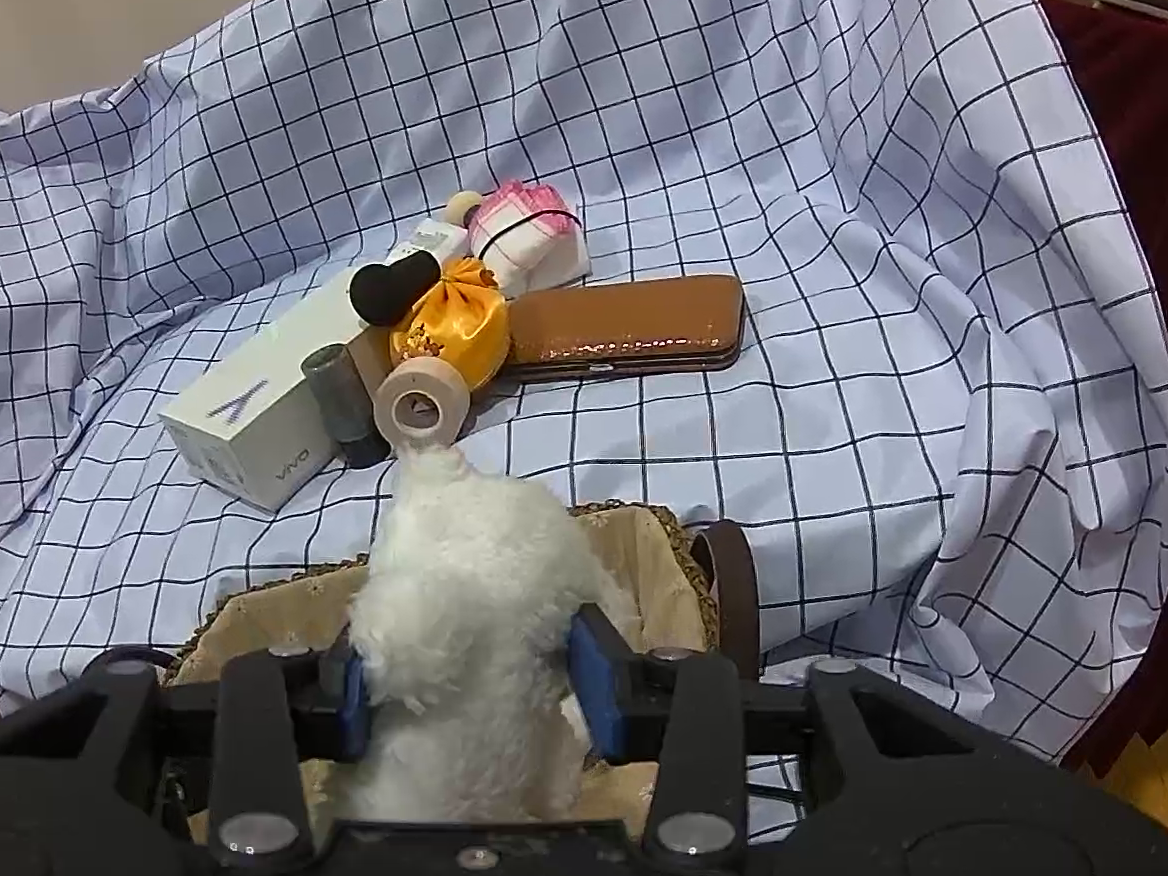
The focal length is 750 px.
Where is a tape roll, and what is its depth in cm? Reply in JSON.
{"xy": [421, 404], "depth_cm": 41.5}
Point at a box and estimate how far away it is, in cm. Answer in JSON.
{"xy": [249, 431], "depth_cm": 39.9}
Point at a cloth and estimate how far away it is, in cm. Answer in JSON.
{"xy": [782, 65], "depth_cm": 50.2}
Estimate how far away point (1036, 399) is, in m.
0.271
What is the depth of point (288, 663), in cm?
9.2
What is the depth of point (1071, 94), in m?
0.243
